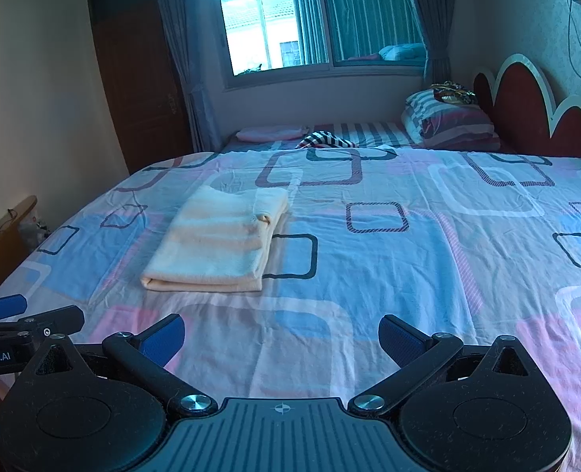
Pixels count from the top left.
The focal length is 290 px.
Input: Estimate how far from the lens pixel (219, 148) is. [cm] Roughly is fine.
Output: I'd say 231 cm.
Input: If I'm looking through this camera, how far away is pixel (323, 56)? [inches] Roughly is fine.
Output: Estimated at 82 in.
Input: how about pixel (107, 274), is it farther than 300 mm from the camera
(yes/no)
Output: yes
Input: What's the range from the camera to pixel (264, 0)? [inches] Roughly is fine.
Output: It's about 76 in away.
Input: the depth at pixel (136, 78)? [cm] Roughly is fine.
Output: Maybe 213 cm.
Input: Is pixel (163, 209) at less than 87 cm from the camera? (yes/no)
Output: yes
